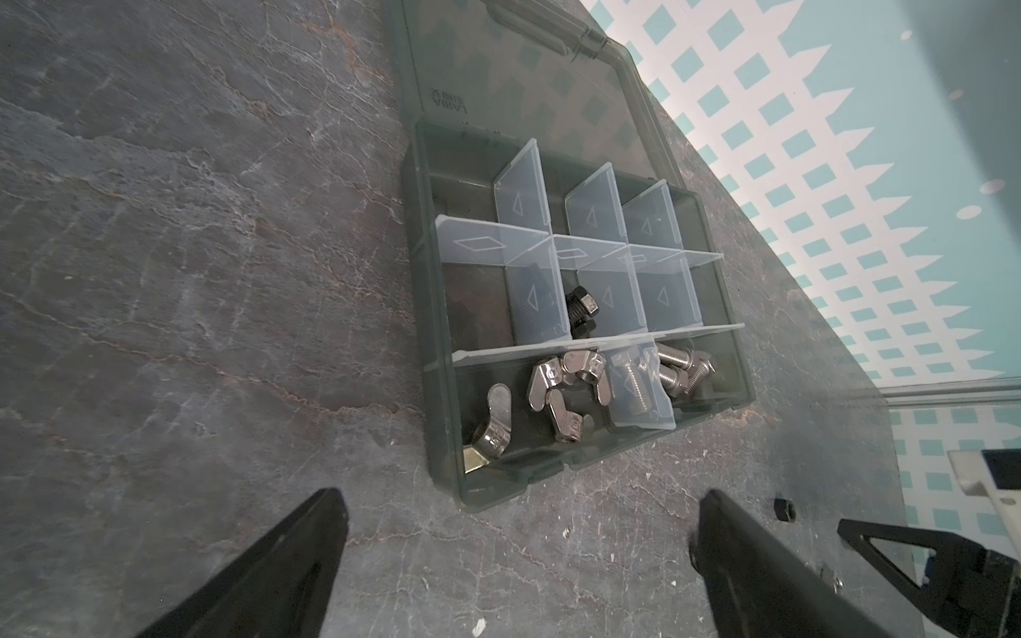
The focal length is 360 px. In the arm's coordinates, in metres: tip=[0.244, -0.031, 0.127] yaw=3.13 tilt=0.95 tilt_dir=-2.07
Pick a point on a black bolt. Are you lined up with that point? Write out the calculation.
Black bolt: at (785, 512)
Where the gripper would land, going straight down: (387, 478)
Error right in the picture ≈ 0.418 m
Error up in the picture ≈ -0.052 m
Picture right, in the arm's axes = (cos(yaw), sin(yaw)) = (cos(3.13), sin(3.13)) = (-1.000, 0.012)
Picture up, in the arm's axes = (-sin(yaw), cos(yaw)) = (-0.012, -1.000)
Move = error right × picture right + error up × picture up = 0.418 × (-1.000, 0.012) + (-0.052) × (-0.012, -1.000) = (-0.417, 0.057) m
Goal = tip + move = (0.244, -0.031) + (-0.417, 0.057) = (-0.173, 0.026) m
Length of the move = √((-0.417)² + 0.057²) = 0.421 m
Lined up (within 0.02 m)? 0.421 ≥ 0.02, so no
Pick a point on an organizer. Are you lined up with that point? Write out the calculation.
Organizer: at (540, 213)
Where the gripper would land, going straight down: (387, 478)
Error right in the picture ≈ 0.063 m
Error up in the picture ≈ 0.144 m
Picture right, in the arm's axes = (cos(yaw), sin(yaw)) = (cos(3.13), sin(3.13)) = (-1.000, 0.012)
Picture up, in the arm's axes = (-sin(yaw), cos(yaw)) = (-0.012, -1.000)
Move = error right × picture right + error up × picture up = 0.063 × (-1.000, 0.012) + 0.144 × (-0.012, -1.000) = (-0.065, -0.143) m
Goal = tip + move = (0.244, -0.031) + (-0.065, -0.143) = (0.179, -0.174) m
Length of the move = √((-0.065)² + (-0.143)²) = 0.157 m
Lined up (within 0.02 m)? 0.157 ≥ 0.02, so no
